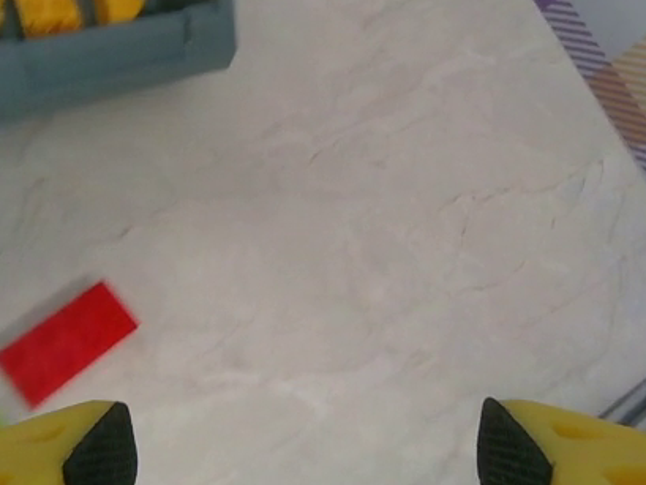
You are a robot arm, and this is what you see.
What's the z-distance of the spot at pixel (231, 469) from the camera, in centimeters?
33.4 cm
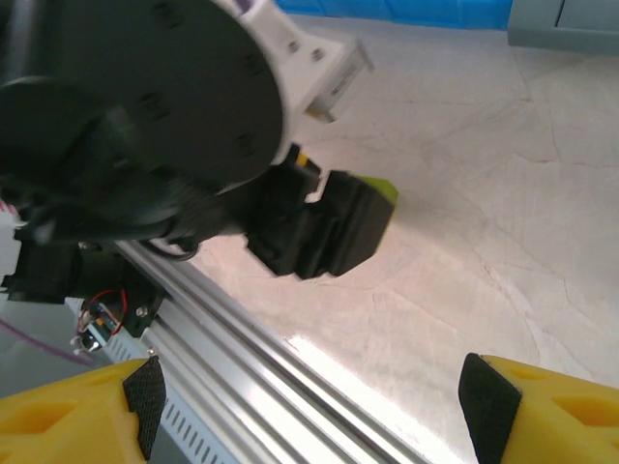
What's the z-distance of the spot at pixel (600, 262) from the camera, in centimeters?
25.3 cm
